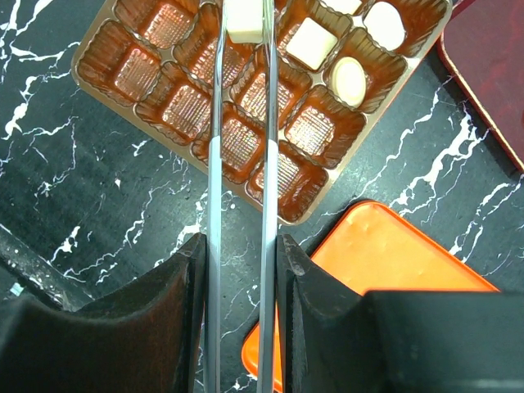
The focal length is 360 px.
To set a sponge in the opposite half of the image from the part of the orange compartmented box located at (142, 65), should the robot put it in the right or left half?
A) right B) left
A
Would the dark red tray located at (523, 60) appear on the left or right if this photo were shown unmirrored?
A) left B) right
B
Panning which way, right or left, would be a mistake if you want the dark red tray located at (523, 60) centred in the shot?
A) right B) left
B
Suppose the orange compartmented box located at (142, 65) and a cup placed at the exact middle of the image trade positions. Which way does the orange compartmented box located at (142, 65) travel, right or left?
A) right B) left
A
